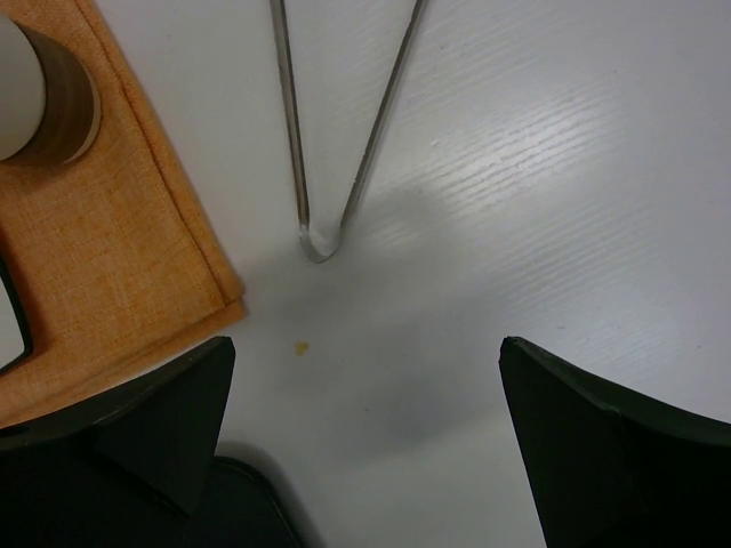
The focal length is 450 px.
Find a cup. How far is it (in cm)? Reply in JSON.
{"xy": [49, 94], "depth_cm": 20.7}
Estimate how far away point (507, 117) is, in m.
0.230
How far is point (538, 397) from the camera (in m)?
0.116
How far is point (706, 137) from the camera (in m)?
0.221
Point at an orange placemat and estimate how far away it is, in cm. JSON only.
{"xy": [126, 279], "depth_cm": 25.3}
